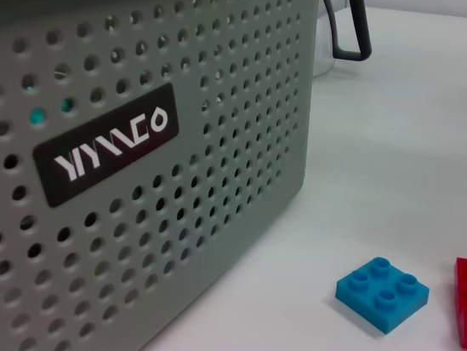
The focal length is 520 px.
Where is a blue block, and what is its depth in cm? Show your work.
Position in the image: (382, 291)
Opposite edges: (353, 271), (411, 314)
Apparent size = sqrt((411 - 353)^2 + (314 - 271)^2) = 72 px
True size ≈ 3.3 cm
Distance from the camera = focal length * true size / apparent size = 520 * 3.3 / 72 = 23.8 cm
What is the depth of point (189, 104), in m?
0.20
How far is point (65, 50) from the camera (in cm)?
15.0
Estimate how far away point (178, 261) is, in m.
0.22
